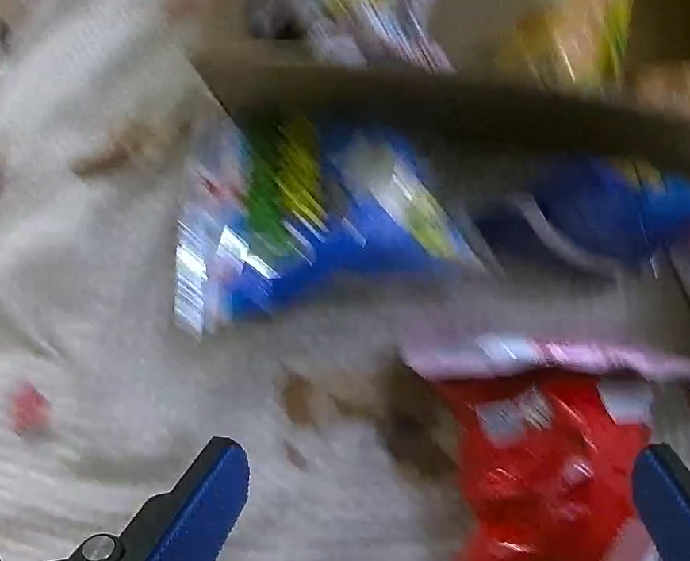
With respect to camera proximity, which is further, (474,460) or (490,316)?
(490,316)

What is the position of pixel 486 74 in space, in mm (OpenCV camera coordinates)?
(45, -70, 150)

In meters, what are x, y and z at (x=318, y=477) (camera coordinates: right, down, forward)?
(-0.012, 0.071, 0.170)

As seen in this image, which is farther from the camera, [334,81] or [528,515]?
[334,81]

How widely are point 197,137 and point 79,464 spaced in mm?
149

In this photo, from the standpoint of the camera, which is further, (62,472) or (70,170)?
(70,170)

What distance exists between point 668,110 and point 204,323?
0.18 m

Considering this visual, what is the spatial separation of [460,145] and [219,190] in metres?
0.11

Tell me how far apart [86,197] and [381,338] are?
15.8 centimetres

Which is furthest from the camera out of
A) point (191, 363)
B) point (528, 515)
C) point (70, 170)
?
point (70, 170)

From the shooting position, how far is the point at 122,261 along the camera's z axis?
0.20m

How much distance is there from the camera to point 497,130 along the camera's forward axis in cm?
19.8

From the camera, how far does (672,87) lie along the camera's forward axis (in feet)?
0.65

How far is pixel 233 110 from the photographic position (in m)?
0.20

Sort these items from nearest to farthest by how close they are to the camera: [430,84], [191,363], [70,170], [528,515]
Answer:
1. [528,515]
2. [430,84]
3. [191,363]
4. [70,170]

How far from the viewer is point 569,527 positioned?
127mm

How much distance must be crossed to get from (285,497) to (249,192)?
0.370 feet

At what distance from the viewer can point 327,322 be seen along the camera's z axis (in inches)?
7.52

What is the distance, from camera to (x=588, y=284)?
7.78 inches

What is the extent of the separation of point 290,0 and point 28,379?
0.22 meters

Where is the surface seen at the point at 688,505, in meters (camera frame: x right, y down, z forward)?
(0.064, 0.043, 0.069)

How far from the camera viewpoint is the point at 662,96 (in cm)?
20.2

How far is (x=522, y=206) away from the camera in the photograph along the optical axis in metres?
0.17
